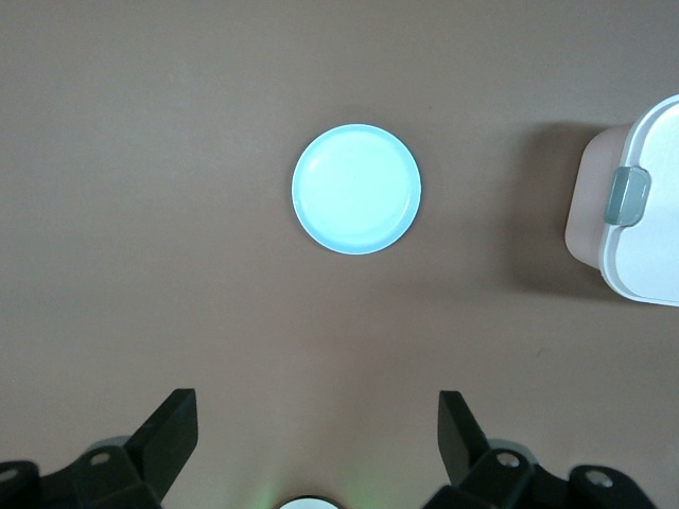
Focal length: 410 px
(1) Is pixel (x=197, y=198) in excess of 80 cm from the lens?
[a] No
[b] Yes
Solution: a
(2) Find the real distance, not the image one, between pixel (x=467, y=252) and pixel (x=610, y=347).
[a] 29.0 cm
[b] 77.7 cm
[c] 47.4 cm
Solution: a
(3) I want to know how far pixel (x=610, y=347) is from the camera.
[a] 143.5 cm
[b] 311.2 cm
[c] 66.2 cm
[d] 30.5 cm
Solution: c
